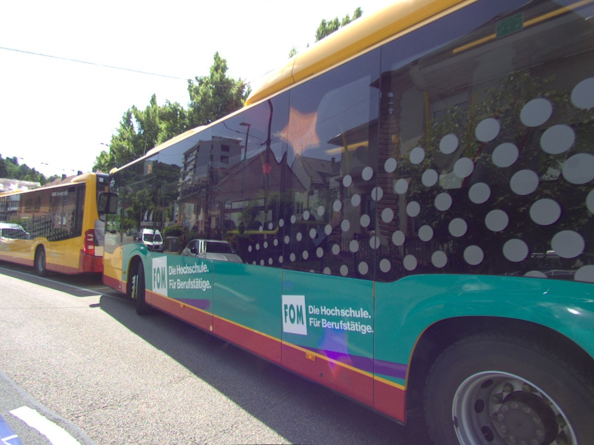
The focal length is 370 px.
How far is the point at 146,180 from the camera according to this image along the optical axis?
280 inches

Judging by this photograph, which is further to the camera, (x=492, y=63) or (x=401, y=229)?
(x=401, y=229)

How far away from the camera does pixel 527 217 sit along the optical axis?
1904mm

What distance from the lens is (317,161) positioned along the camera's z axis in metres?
5.69

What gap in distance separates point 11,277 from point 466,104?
37.6 ft

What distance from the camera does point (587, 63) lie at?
1.74 metres

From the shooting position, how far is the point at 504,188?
1.96 m

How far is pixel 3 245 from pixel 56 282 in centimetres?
713

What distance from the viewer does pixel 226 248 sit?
3.98 meters

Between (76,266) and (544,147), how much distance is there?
10.6 meters

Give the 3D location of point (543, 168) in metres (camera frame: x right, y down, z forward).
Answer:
(1.16, -0.25, 1.83)

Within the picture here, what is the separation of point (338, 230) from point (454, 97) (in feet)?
3.78

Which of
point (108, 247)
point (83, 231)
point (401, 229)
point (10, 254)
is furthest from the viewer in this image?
point (10, 254)

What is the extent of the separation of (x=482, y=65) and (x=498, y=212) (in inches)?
29.4

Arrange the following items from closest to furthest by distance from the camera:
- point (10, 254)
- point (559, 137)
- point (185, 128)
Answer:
point (559, 137) < point (185, 128) < point (10, 254)

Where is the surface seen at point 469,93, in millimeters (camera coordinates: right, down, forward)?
(953, -698, 2126)

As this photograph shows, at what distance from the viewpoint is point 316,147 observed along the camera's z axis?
221 inches

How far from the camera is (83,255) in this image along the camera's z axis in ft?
30.6

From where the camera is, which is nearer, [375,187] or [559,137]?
[559,137]

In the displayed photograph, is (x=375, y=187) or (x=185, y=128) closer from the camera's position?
(x=375, y=187)

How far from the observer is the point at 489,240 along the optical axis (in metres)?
2.03

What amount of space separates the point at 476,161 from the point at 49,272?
40.3ft

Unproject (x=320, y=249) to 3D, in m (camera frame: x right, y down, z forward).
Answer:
(0.35, 0.40, 5.73)
